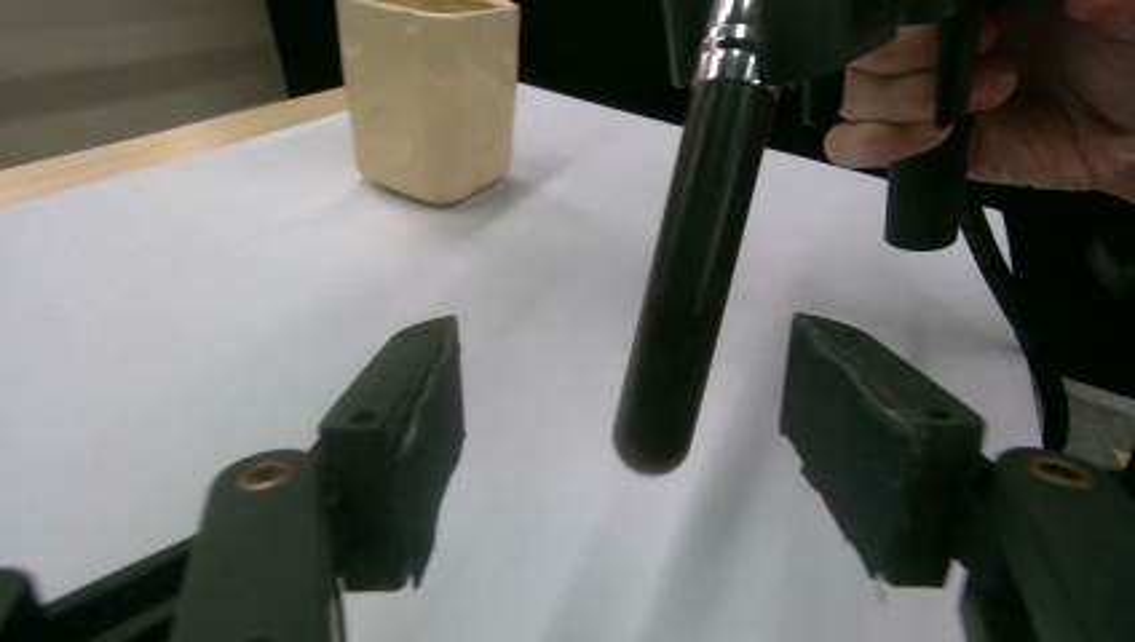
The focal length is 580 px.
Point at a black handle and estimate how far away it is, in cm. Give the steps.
Pixel: (732, 105)
Opposite edges: (641, 468), (737, 84)
Size in the image = √((737 - 641)² + (468 - 84)²) = 396 px
Real size ≈ 7.5 cm
Depth = focal length · real size / size in the image = 580 · 7.5 / 396 = 11.0 cm
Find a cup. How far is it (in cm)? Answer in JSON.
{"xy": [426, 49], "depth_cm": 29.4}
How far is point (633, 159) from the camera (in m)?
0.453
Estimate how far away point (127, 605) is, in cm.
5.9
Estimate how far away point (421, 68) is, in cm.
30.0
